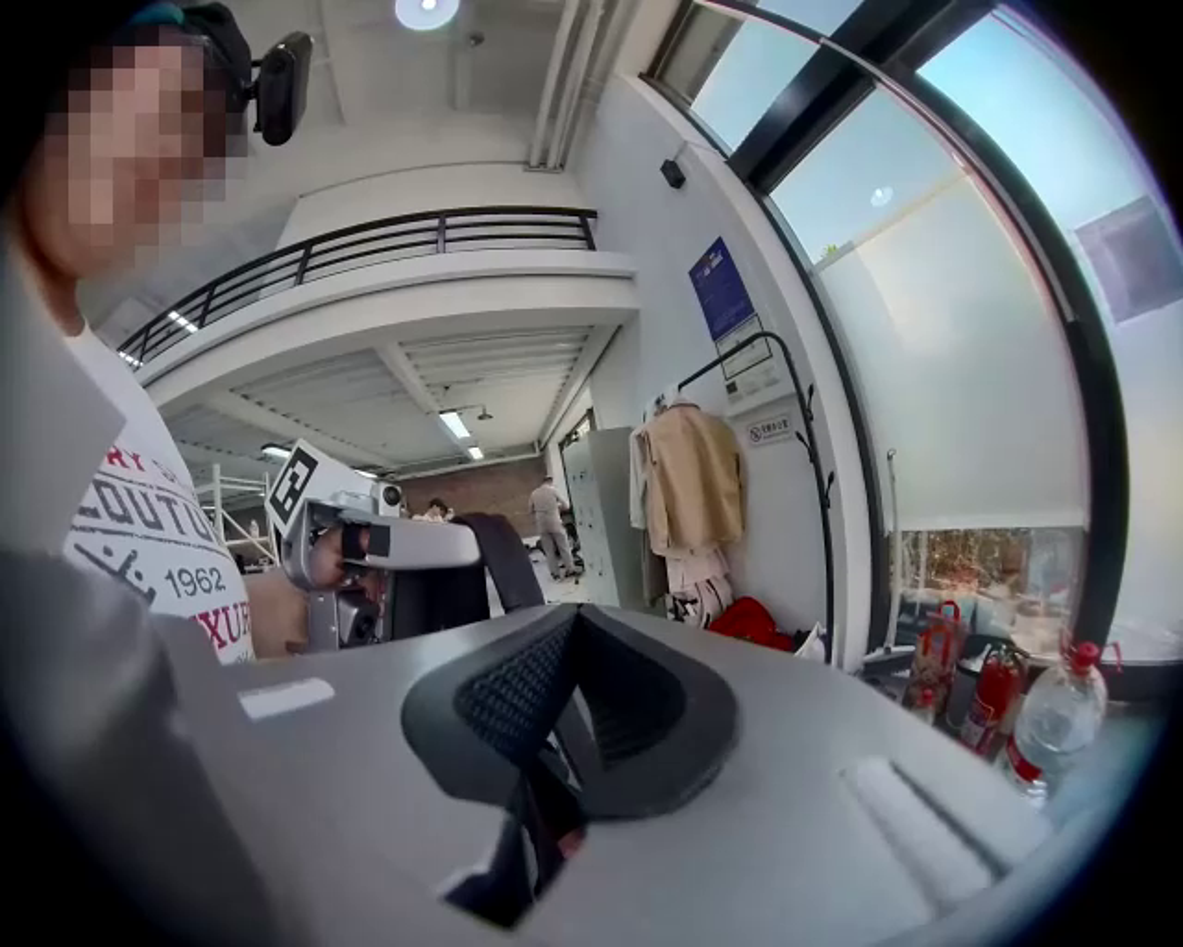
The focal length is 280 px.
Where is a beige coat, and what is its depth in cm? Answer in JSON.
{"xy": [692, 448], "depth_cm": 136.2}
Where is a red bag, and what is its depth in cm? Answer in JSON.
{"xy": [749, 622], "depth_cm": 112.9}
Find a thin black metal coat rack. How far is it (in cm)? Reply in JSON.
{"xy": [823, 485], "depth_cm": 75.4}
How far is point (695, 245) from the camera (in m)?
1.264
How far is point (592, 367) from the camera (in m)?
3.126
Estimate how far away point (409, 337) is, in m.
1.708
